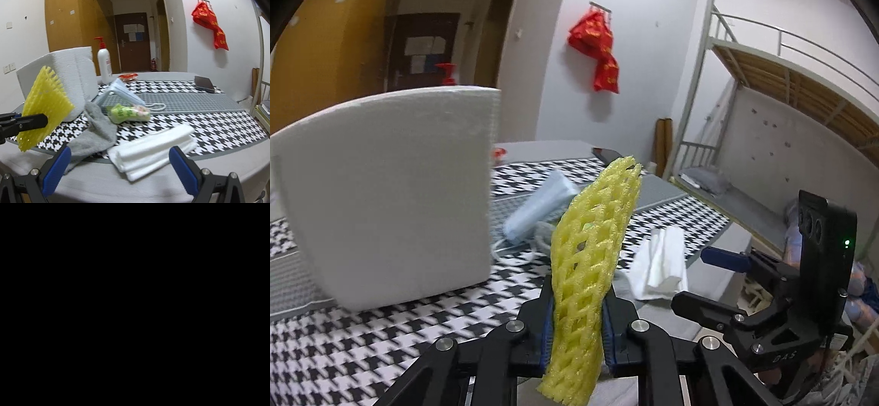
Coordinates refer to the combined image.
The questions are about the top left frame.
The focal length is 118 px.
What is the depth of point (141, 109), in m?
0.221
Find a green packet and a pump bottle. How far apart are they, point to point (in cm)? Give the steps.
Green packet: pixel (129, 113), depth: about 21.4 cm
Pump bottle: pixel (104, 64), depth: about 43.2 cm
Offset in the image plane: about 20.5 cm
Depth offset = 43.2 - 21.4 = 21.8 cm
Total distance = sqrt(offset in the image plane^2 + depth offset^2) = sqrt(20.5^2 + 21.8^2) = 29.9 cm
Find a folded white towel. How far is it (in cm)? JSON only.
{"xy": [154, 147], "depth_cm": 13.4}
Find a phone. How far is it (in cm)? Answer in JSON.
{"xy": [204, 82], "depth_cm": 36.7}
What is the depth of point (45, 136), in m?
0.140
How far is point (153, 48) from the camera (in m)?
3.298
